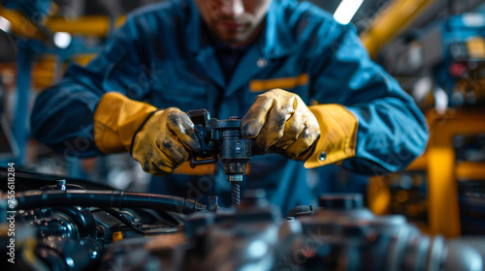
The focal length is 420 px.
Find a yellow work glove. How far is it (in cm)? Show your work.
Location: (145, 133)
Endpoints: (94, 114), (197, 151)
Apparent size = sqrt((197 - 94)^2 + (151 - 114)^2) = 109 px
Physical size ≈ 17.3 cm
Distance from the camera = focal length * physical size / apparent size = 420 * 17.3 / 109 = 66.7 cm
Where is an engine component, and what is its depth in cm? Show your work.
Location: (222, 148)
Endpoints: (203, 109), (240, 204)
Apparent size = sqrt((240 - 203)^2 + (204 - 109)^2) = 102 px
Physical size ≈ 12.8 cm
Distance from the camera = focal length * physical size / apparent size = 420 * 12.8 / 102 = 52.7 cm
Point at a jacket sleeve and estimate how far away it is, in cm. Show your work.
Location: (364, 108)
Endpoints: (325, 31), (397, 168)
Apparent size = sqrt((397 - 325)^2 + (168 - 31)^2) = 155 px
Physical size ≈ 30.4 cm
Distance from the camera = focal length * physical size / apparent size = 420 * 30.4 / 155 = 82.4 cm
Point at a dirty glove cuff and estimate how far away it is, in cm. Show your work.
Location: (333, 135)
Endpoints: (326, 164), (339, 105)
Apparent size = sqrt((339 - 326)^2 + (164 - 105)^2) = 60 px
Physical size ≈ 9.9 cm
Distance from the camera = focal length * physical size / apparent size = 420 * 9.9 / 60 = 69.3 cm
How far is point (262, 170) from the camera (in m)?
0.931
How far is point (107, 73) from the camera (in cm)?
91.6
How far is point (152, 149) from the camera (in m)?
0.647
